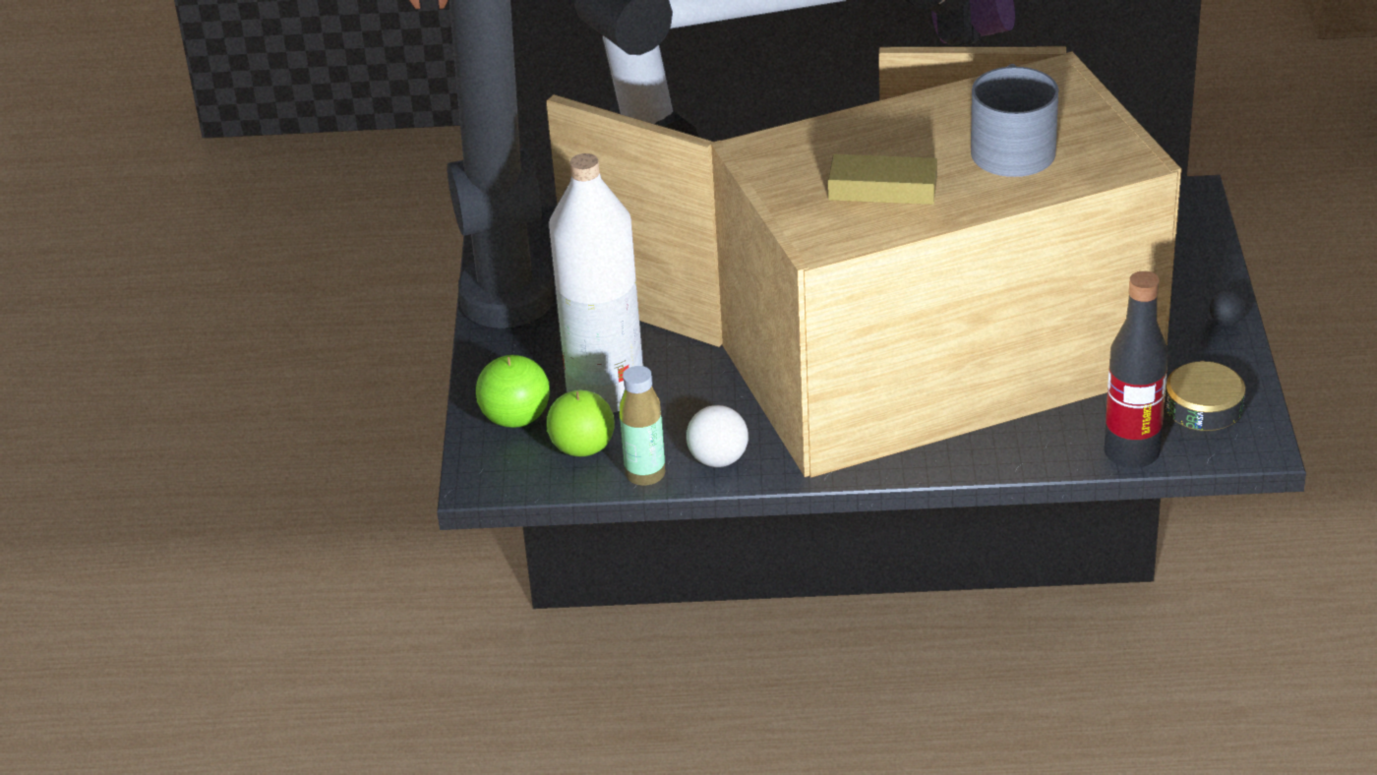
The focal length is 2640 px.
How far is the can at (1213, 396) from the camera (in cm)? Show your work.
True size ≈ 8.3 cm
Edges: (1166, 396), (1243, 396)
Apparent size = 1243 − 1166 = 77 px
Depth = focal length × true size / apparent size = 2640 × 8.3 / 77 = 284.6 cm
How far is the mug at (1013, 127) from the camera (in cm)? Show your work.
True size ≈ 12.3 cm
Edges: (1012, 176), (1016, 66)
Apparent size = √((1016 − 1012)² + (176 − 66)²) = 110 px
Depth = focal length × true size / apparent size = 2640 × 12.3 / 110 = 295.2 cm
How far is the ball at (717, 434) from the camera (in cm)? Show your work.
True size ≈ 6.6 cm
Edges: (717, 405), (717, 466)
Apparent size = 466 − 405 = 61 px
Depth = focal length × true size / apparent size = 2640 × 6.6 / 61 = 285.6 cm
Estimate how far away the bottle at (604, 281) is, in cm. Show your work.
True size ≈ 8.5 cm
Edges: (556, 286), (634, 279)
Apparent size = √((634 − 556)² + (286 − 279)²) = 78 px
Depth = focal length × true size / apparent size = 2640 × 8.5 / 78 = 287.7 cm
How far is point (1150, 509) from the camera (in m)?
3.94
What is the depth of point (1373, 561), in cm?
404.4
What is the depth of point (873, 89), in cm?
346.5
